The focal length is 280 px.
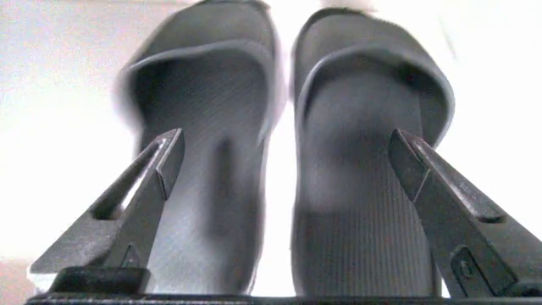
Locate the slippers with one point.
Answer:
(364, 195)

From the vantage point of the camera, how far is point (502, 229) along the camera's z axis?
70 millimetres

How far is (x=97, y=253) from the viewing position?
0.06 meters
